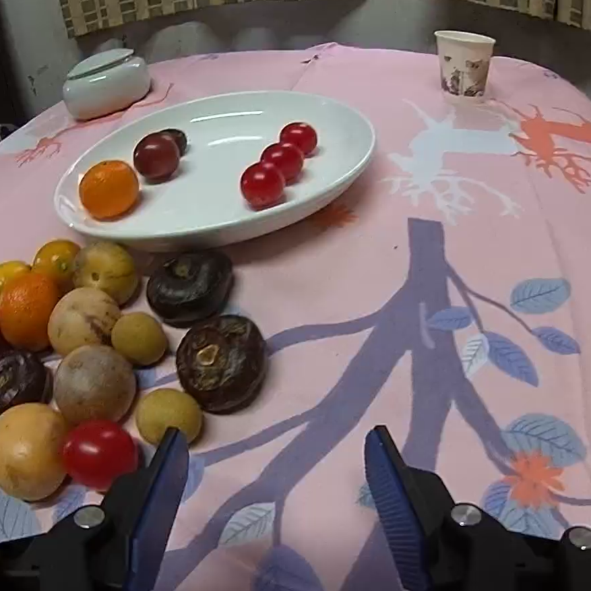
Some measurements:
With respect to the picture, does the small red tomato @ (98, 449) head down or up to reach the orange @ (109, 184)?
up
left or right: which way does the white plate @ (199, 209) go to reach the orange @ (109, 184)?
left
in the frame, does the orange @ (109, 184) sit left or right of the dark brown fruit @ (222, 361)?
left
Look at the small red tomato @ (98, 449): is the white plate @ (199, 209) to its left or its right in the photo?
right
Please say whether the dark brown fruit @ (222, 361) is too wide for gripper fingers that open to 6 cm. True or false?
False.
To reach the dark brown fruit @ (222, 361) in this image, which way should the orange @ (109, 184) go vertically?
down
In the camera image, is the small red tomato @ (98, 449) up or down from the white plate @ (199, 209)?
down
